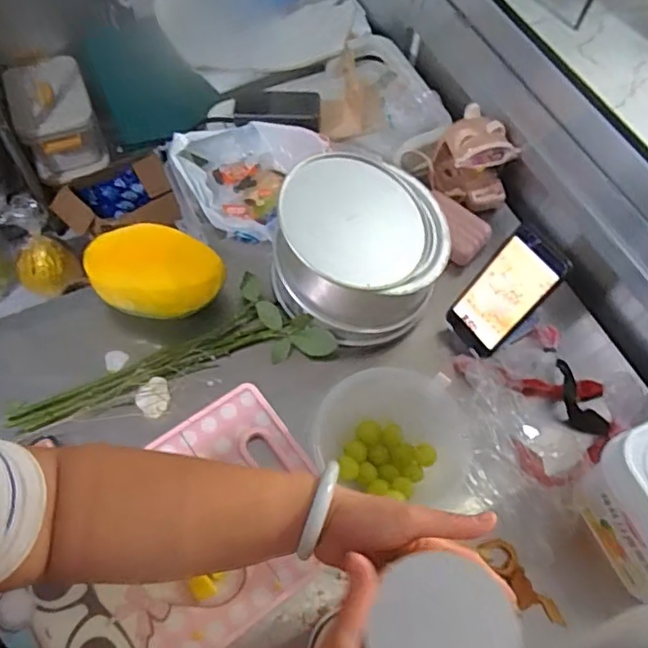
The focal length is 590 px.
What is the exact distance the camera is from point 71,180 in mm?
1608

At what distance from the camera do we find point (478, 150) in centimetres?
77.0

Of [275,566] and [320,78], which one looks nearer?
[275,566]

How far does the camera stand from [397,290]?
66.3 cm

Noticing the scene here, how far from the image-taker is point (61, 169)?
5.183ft

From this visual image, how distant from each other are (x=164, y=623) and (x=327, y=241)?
435 millimetres

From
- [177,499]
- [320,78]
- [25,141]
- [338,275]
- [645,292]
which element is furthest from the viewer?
[25,141]

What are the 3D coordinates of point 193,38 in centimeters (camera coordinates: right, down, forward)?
(-28.9, -62.9, 132.7)

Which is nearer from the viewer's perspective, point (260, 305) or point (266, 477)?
point (266, 477)

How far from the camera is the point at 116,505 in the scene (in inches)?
15.75

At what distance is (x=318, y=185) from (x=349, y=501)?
387mm

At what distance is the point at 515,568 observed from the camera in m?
0.62

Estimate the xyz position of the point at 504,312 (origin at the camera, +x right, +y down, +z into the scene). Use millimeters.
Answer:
(209, -12, 692)

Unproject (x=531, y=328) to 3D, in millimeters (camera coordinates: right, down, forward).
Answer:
(265, 7, 763)

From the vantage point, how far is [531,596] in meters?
0.61

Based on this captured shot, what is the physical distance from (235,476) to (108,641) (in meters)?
0.28

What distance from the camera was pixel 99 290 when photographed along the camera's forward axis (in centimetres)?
70.5

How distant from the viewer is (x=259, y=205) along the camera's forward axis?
81.4 centimetres

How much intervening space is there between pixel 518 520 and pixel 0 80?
5.107 feet

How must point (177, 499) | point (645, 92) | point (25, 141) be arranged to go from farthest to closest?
point (645, 92), point (25, 141), point (177, 499)

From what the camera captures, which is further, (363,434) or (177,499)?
(363,434)

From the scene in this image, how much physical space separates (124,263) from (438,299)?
1.339 ft

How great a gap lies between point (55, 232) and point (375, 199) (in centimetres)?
120.4
